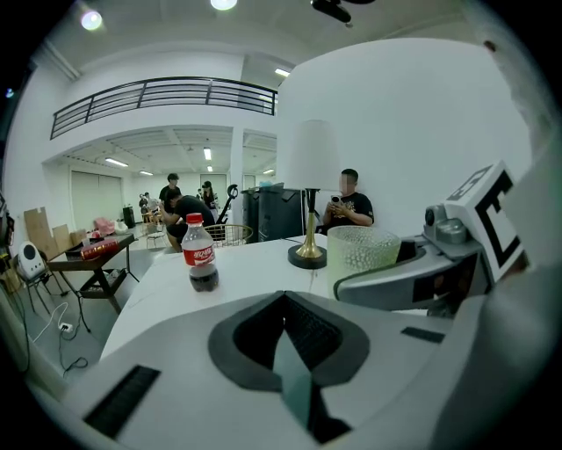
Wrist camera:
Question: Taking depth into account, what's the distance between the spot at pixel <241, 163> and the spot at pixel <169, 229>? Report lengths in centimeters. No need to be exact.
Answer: 179

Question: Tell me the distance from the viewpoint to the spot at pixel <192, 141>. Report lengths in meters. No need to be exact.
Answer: 2.75

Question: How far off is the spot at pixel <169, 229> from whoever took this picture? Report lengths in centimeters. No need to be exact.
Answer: 132

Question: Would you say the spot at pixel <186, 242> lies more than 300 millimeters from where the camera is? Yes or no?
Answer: No.

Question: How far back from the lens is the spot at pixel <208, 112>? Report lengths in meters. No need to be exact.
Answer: 1.93

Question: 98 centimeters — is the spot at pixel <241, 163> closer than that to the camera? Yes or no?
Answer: No.

